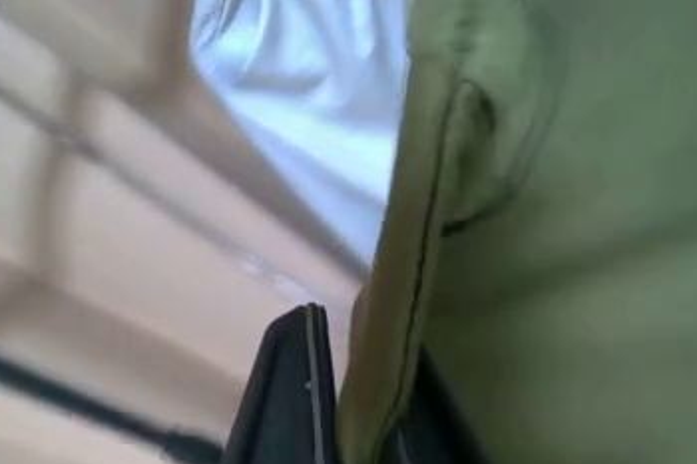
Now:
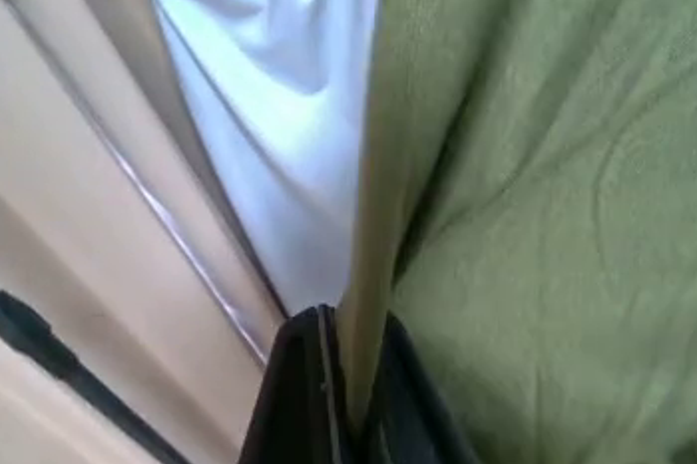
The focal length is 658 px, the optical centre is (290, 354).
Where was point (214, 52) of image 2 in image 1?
[290, 130]
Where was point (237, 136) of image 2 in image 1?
[338, 196]
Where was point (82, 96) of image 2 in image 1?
[184, 218]
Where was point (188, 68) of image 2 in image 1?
[274, 151]
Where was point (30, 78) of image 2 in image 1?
[135, 220]
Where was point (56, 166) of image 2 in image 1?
[181, 286]
